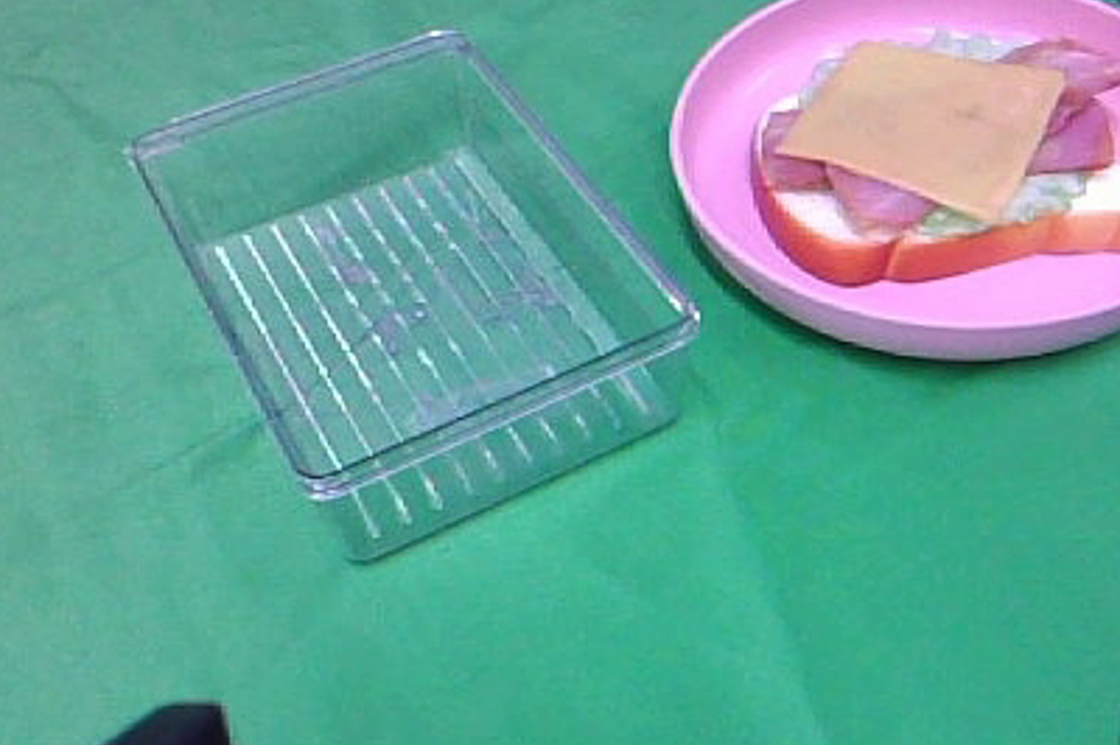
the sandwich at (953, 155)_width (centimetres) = 13
